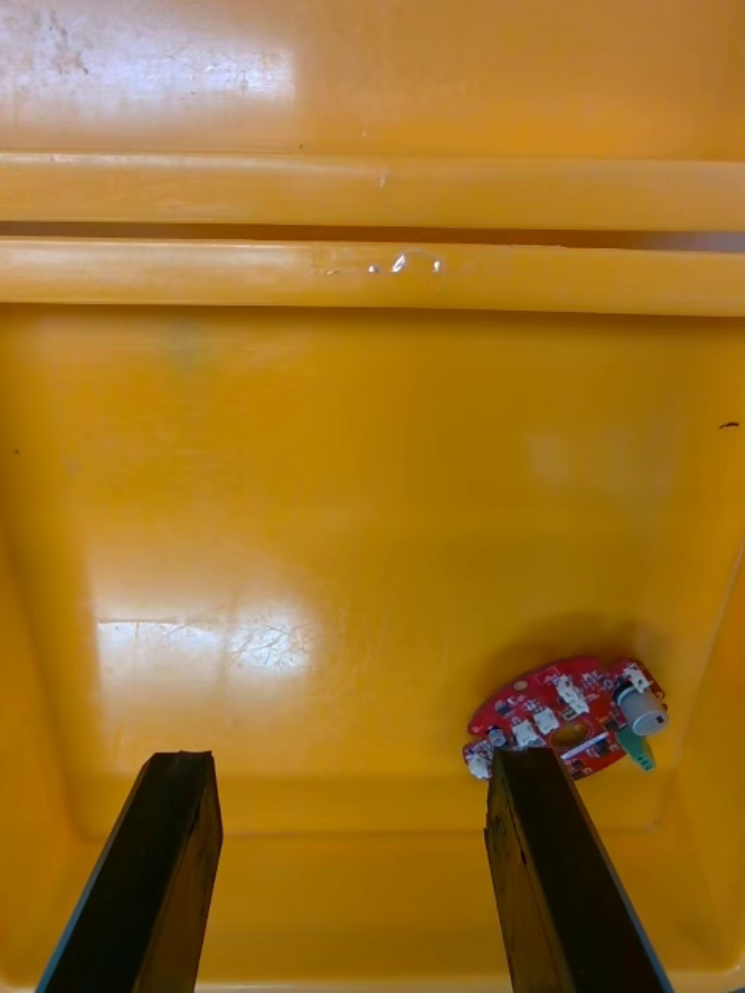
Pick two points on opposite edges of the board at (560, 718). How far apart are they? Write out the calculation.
True span ≈ 8.2 cm
Edges: (470, 720), (667, 717)
Span in pixels = √((667 − 470)² + (720 − 717)²) = 197 px
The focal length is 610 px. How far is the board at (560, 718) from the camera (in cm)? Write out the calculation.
Distance from the camera = focal length × true span / span in pixels = 610 × 8.2 / 197 = 25.4 cm
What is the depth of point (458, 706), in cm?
28.1
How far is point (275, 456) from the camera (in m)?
0.23
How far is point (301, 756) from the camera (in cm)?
29.0
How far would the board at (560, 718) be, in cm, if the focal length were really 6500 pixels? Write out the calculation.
Distance from the camera = focal length × true span / span in pixels = 6500 × 8.2 / 197 = 270.6 cm
